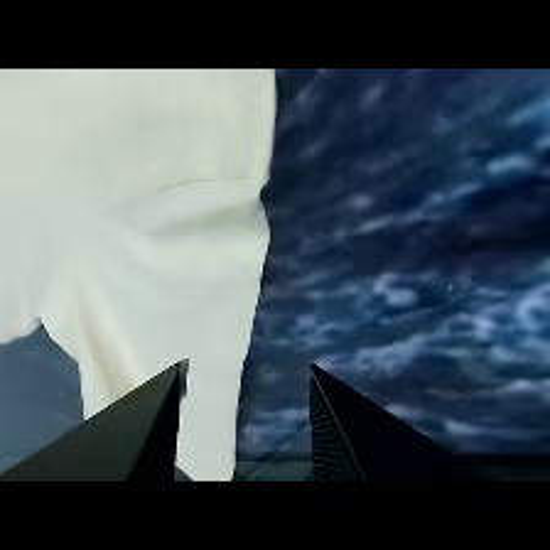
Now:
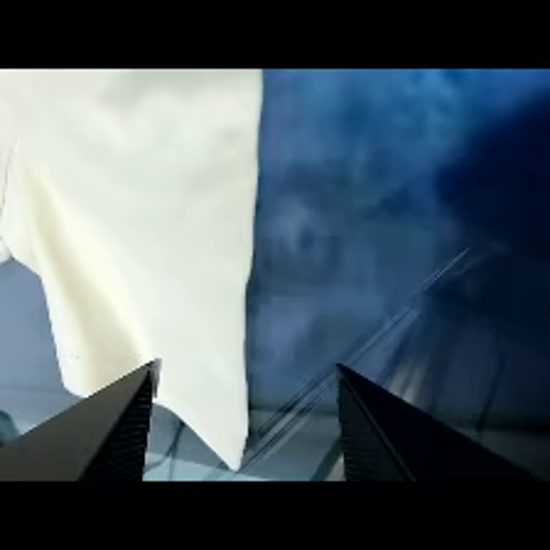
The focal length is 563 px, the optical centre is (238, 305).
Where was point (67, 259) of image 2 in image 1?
[100, 338]
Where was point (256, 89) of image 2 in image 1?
[268, 242]
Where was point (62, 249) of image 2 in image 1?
[97, 331]
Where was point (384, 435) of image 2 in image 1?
on the gripper
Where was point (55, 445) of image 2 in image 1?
on the gripper
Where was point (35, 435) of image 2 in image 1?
on the gripper
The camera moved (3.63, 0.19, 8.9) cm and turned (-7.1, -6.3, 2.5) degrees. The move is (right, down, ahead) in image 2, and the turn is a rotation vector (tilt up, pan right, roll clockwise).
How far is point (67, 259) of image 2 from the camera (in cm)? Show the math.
In image 1: (100, 338)
Lens distortion: small
Corrected for the turn = (100, 338) rotated by (7.1, 6.3, -2.5) degrees = (164, 273)
Shift in x = 164 − 67 = 97 px
Pixels from centre = 164 − 238 = -74 px
Depth = (focal length × move right − pixels from centre × move ahead) / shift = (563 × 3.63 − (-74) × 8.9) / 97 = (2043.69 − (-658.6)) / 97 = 2702.29 / 97 = 27.9 cm
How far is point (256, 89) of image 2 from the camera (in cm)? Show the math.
In image 1: (268, 242)
Lens distortion: small
Corrected for the turn = (268, 242) rotated by (7.1, 6.3, -2.5) degrees = (328, 166)
Shift in y = 166 − 89 = 77 px
Pixels from centre = 166 − 305 = -139 px
Depth = (focal length × move down − pixels from centre × move ahead) / shift = (563 × 0.19 − (-139) × 8.9) / 77 = (106.97 − (-1237.1)) / 77 = 1344.07 / 77 = 17.5 cm
